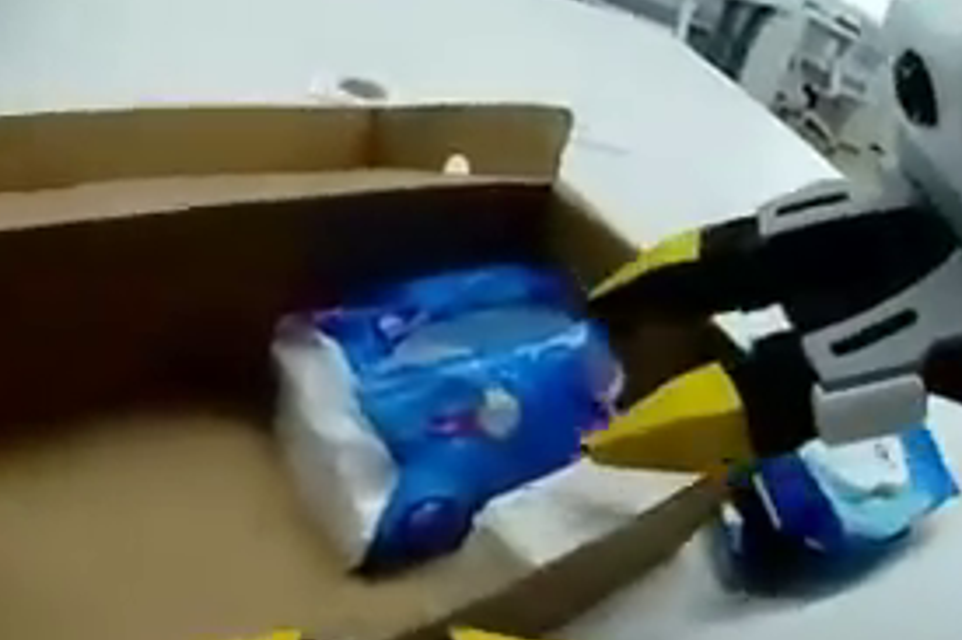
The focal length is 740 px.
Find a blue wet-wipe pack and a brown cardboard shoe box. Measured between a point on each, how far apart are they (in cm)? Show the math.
Blue wet-wipe pack: at (439, 389), depth ≈ 25.4 cm
Brown cardboard shoe box: at (64, 285), depth ≈ 23.7 cm
Offset in the image plane ≈ 13.3 cm
Depth offset = 25.4 − 23.7 = 1.7 cm
Distance = √(offset in the image plane² + depth offset²) = √(13.3² + 1.7²) = 13.4 cm
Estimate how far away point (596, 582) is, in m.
0.233
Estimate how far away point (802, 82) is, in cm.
401.5
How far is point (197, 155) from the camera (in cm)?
39.2
